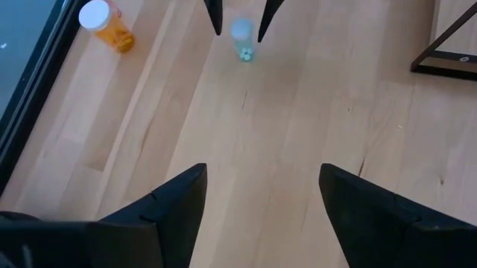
If a scanner swept across the photo starting from its left edge, which would it reach first, the small pale greenish bottle at (242,24) or the orange bottle at (100,21)?
a. the orange bottle
b. the small pale greenish bottle
a

In a horizontally flipped copy of this photo, which side would the small pale greenish bottle at (242,24) be on compared with the orange bottle at (100,21), left or right?
a. left
b. right
a

